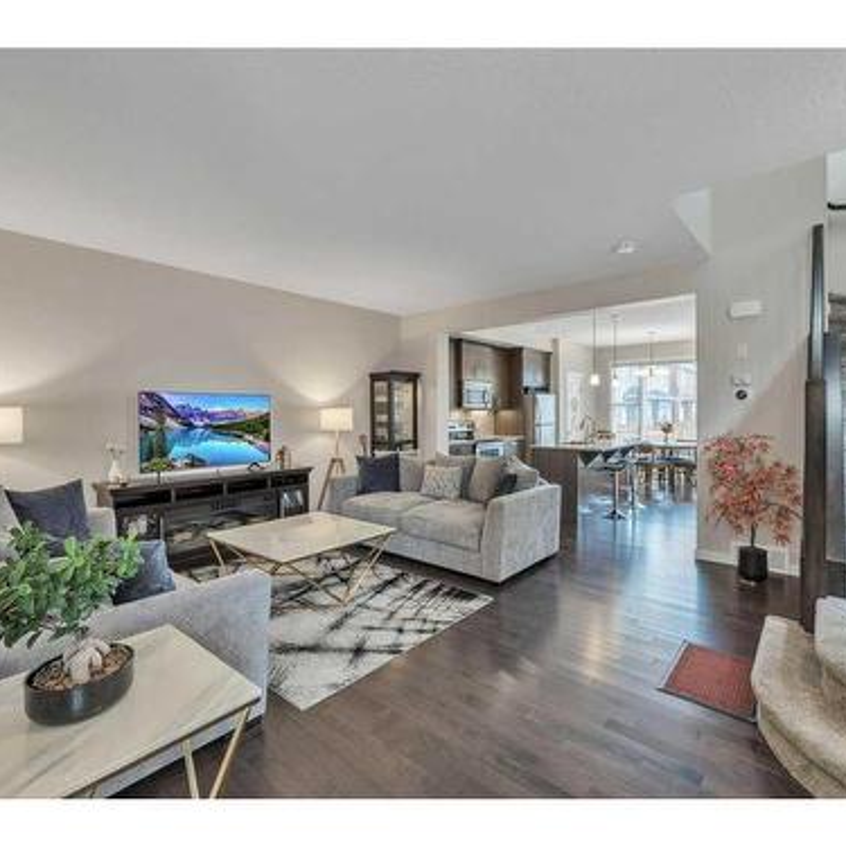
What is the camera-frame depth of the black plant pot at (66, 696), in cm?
110.3
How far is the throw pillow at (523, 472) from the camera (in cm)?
393.8
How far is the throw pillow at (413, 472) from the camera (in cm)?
472.3
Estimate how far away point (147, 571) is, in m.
1.85
